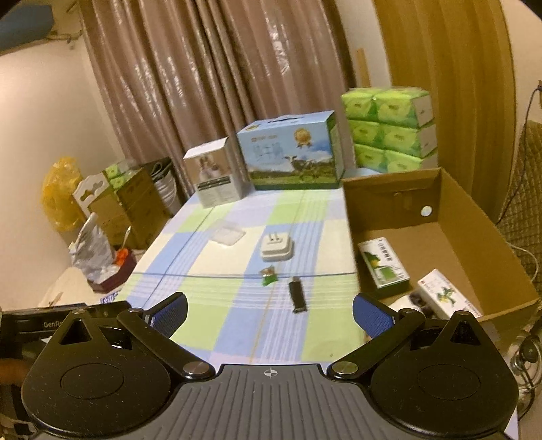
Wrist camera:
Estimate how far from the lens the point at 475,236 is. I need it in meters.
0.295 m
How far from the camera would you say the cardboard box at 440,217 is? I need it in meters.
0.435 m
depth check: the point at 113,281 beyond the point at 203,286? Write 1 for yes and 0 for no.
1
Is the camera closer to the point at 294,75 than to the point at 423,217? Write 1 for yes and 0 for no.
0
Estimate the camera's range to the charger at 276,249. I need it in meters.
0.500 m
Need depth of the point at 353,211 from the camera. I need it in meters.
0.477 m
